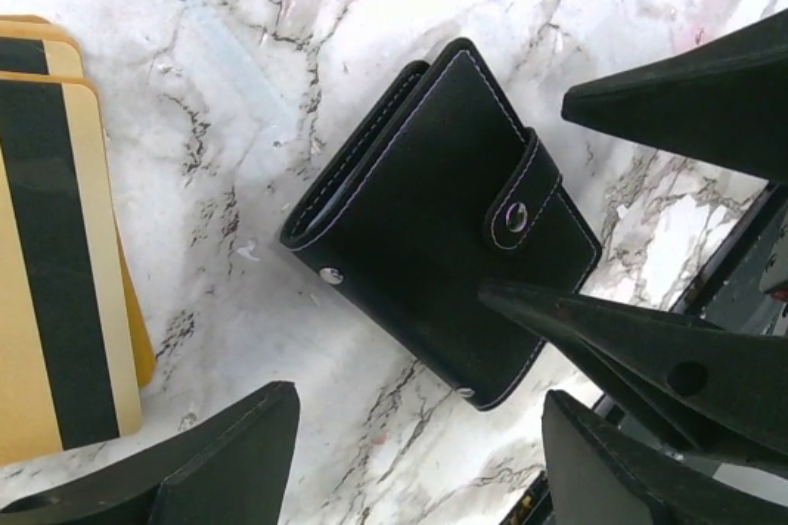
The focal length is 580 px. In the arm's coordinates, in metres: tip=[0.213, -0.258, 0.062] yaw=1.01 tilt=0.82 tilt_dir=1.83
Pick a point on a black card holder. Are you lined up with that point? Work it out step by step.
Black card holder: at (440, 199)
Going straight down, the gripper lands at: (330, 353)
Offset right in the picture ≈ 0.030 m
Offset up in the picture ≈ 0.047 m
Picture right, in the arm's axes = (cos(yaw), sin(yaw)) = (cos(1.01), sin(1.01)) = (0.532, 0.847)
Picture up, in the arm's axes = (-sin(yaw), cos(yaw)) = (-0.847, 0.532)
Move = offset right × picture right + offset up × picture up = 0.030 × (0.532, 0.847) + 0.047 × (-0.847, 0.532) = (-0.024, 0.050) m
New position = tip + move = (0.213, -0.258) + (-0.024, 0.050) = (0.189, -0.208) m
Distance to move = √((-0.024)² + 0.050²) = 0.055 m
Lined up (within 0.02 m)? 0.055 ≥ 0.02, so no
